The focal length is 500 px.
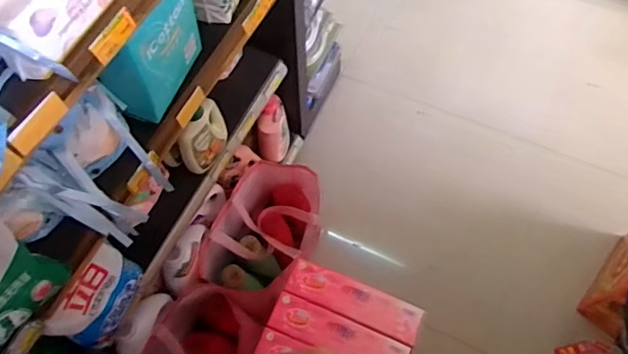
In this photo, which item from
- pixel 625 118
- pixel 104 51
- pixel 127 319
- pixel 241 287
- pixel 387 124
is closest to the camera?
pixel 104 51

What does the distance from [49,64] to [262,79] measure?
721 mm

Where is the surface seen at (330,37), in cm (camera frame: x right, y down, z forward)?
(5.1, -46.0, 165.2)

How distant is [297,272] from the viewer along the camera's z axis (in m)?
0.972

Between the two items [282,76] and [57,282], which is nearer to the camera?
[57,282]

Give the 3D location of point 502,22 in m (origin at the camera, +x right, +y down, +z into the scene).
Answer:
(0.869, -0.711, 2.344)

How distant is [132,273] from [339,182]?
5.976 ft

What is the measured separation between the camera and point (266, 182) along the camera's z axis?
1.458m

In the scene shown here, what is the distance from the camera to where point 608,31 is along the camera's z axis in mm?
2221

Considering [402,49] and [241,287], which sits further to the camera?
[402,49]

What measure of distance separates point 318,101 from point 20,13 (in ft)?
4.092

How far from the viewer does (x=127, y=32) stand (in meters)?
0.732

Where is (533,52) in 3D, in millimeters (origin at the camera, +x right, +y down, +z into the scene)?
(1009, -574, 2346)

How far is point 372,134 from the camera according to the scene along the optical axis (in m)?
2.631

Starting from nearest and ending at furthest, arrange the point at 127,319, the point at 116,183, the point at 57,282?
the point at 57,282, the point at 116,183, the point at 127,319

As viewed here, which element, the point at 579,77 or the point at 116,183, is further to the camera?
the point at 579,77

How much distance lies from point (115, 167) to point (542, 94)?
81.38 inches

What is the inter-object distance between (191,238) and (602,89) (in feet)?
6.434

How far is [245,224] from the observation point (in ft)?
4.498

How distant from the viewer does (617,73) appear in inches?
88.05

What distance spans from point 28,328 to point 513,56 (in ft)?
7.335

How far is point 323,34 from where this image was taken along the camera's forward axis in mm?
1610

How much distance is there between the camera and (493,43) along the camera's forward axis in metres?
2.384
